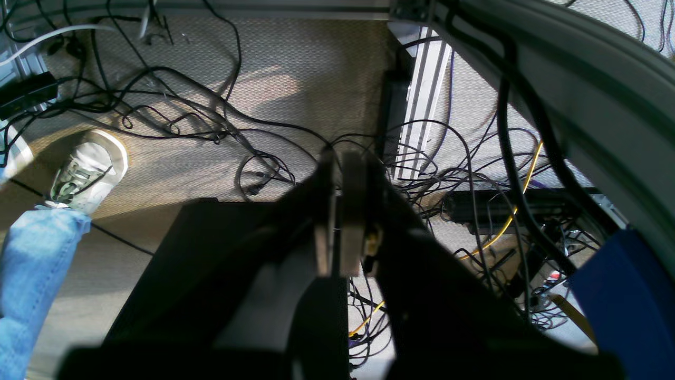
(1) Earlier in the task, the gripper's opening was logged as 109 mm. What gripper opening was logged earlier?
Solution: 109 mm
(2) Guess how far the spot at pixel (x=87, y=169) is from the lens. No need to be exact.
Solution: It's about 65 cm away.
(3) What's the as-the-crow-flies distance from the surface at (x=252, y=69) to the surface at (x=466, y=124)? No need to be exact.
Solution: Estimated: 50 cm.
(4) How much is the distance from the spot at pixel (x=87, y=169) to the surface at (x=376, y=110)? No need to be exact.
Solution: Best guess: 67 cm.
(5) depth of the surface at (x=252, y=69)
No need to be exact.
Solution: I'd estimate 59 cm.
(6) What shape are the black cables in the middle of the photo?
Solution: Thin, curvy and tangled
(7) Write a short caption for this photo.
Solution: A wrist camera looks down past a dark gripper at a mess of tangled cables on the floor.
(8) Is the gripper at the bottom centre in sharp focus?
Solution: No, the dark gripper at the bottom centre is blurry.
